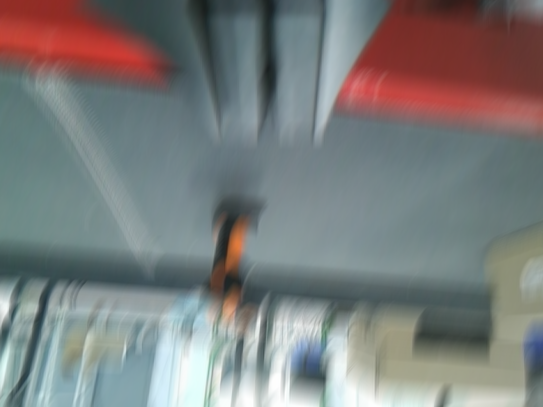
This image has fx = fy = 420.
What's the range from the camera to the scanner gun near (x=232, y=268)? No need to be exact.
24 in
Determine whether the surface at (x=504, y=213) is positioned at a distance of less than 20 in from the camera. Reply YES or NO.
NO
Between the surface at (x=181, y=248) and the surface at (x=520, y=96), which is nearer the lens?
the surface at (x=520, y=96)
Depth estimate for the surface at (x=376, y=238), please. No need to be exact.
32 in
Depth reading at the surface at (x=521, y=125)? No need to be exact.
15 in
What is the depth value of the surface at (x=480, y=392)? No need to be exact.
49 in
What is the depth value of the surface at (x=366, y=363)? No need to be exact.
53 in
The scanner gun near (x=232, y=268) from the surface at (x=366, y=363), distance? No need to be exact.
36 in
